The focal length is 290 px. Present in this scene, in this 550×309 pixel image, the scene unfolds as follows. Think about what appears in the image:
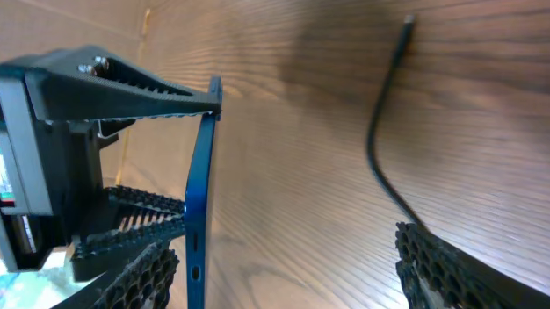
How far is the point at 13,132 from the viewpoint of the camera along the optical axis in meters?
0.108

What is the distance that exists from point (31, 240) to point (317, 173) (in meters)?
0.216

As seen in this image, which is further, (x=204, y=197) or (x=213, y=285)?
(x=213, y=285)

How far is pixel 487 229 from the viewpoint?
0.176 metres

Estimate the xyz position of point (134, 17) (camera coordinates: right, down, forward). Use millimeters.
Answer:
(-367, -361, 739)

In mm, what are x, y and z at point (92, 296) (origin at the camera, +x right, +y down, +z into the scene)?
(-41, 32, 64)

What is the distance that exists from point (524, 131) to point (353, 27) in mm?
161

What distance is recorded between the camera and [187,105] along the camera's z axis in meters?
0.141

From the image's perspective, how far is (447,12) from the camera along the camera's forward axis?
20.6cm

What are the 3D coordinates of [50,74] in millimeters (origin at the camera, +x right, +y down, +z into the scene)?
(-83, -30, 104)

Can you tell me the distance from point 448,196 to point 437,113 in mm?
59

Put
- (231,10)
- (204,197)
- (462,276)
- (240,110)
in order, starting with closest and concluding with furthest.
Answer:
(462,276) → (204,197) → (240,110) → (231,10)

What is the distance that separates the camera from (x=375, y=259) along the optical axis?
227mm

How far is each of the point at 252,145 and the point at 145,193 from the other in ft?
0.565

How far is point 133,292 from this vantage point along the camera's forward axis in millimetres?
80

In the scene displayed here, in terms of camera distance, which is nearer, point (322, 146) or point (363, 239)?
point (363, 239)

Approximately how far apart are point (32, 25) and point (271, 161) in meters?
0.663

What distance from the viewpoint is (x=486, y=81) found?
0.604 feet

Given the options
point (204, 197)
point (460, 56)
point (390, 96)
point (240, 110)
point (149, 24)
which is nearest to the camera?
point (204, 197)

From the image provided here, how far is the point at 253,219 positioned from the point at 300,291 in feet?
0.330

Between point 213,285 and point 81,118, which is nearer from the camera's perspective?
point 81,118

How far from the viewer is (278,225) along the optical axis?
1.027ft

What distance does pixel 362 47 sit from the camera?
0.257m
